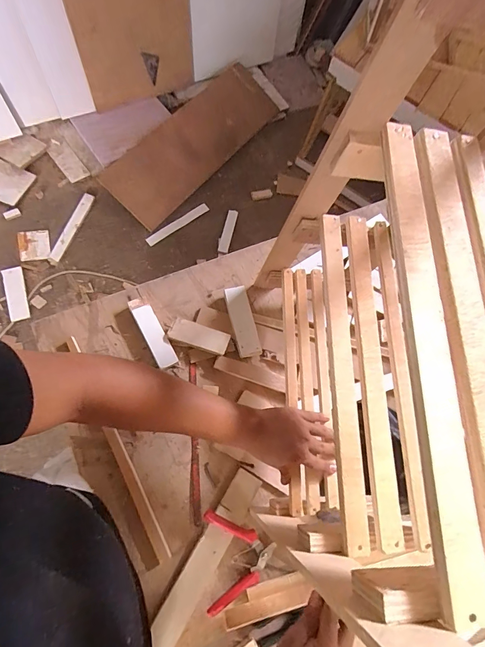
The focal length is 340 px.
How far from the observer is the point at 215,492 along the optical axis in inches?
24.06

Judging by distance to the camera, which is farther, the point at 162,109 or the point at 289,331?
the point at 162,109

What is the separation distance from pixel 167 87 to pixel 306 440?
2121mm

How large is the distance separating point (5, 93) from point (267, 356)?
172.2cm

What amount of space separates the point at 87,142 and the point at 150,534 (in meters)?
1.710

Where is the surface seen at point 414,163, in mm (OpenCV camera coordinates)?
(172, -160, 338)

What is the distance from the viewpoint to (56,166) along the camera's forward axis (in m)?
1.547

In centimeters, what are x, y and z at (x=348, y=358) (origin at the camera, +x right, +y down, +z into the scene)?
(13.3, 4.4, 42.5)

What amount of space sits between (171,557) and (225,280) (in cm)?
52.8

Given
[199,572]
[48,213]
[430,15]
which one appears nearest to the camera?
[430,15]

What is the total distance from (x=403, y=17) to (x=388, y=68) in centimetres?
3.9

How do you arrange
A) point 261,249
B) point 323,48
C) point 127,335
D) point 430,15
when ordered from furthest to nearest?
point 323,48, point 261,249, point 127,335, point 430,15

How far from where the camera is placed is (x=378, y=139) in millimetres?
365

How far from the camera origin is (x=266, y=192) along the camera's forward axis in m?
1.728

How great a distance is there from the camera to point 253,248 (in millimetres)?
782

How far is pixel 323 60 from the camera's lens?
2.069 metres

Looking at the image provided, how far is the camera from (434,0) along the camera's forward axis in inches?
9.65

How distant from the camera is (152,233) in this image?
5.141 ft

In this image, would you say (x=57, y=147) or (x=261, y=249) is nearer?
(x=261, y=249)

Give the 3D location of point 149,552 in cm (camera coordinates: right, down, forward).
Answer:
(-15.8, 38.8, 57.1)

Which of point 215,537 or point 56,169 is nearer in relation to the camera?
point 215,537

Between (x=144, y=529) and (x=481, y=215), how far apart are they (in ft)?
2.178

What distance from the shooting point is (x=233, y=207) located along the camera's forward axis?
168.1 centimetres
